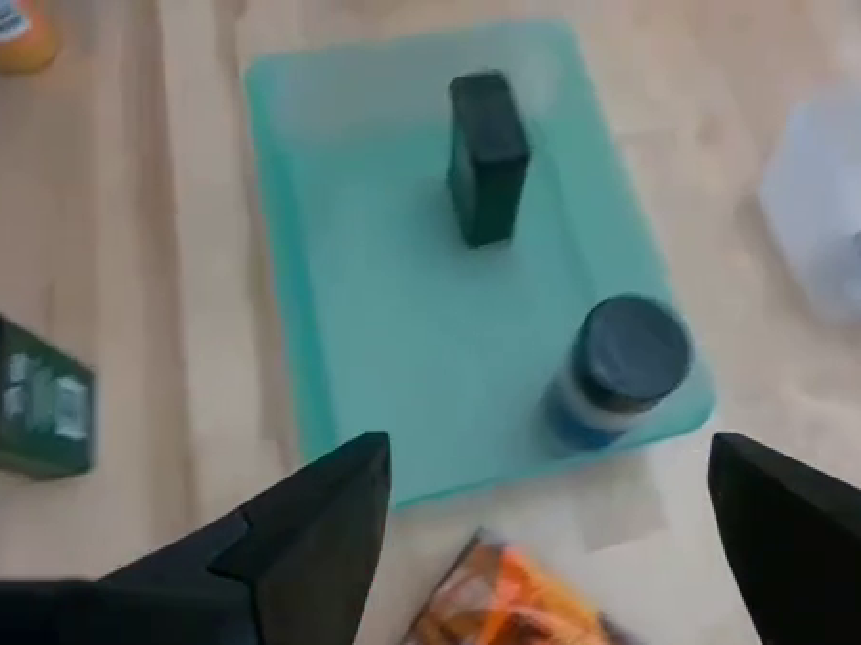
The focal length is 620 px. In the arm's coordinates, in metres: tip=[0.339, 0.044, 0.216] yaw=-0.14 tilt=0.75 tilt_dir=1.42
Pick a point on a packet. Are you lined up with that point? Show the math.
Packet: pixel (527, 622)
Spot straight below the gripper: (505, 548)
Gap right in the picture ~ 0.010 m
Gap up in the picture ~ -0.034 m
Picture right, in the arm's axes = (cos(yaw), sin(yaw)) = (cos(-0.14), sin(-0.14)) = (0.990, -0.140)
Picture up, in the arm's axes = (-sin(yaw), cos(yaw)) = (0.140, 0.990)
Move = gap right * picture right + gap up * picture up = 0.010 * (0.990, -0.140) + (-0.034) * (0.140, 0.990) = (0.005, -0.035) m
Goal = tip + move = (0.339, 0.044) + (0.005, -0.035) = (0.344, 0.009) m
Distance to move = sqrt(0.005**2 + (-0.035)**2) = 0.035 m
Lined up (within 0.02 m)? 0.035 >= 0.02, so no
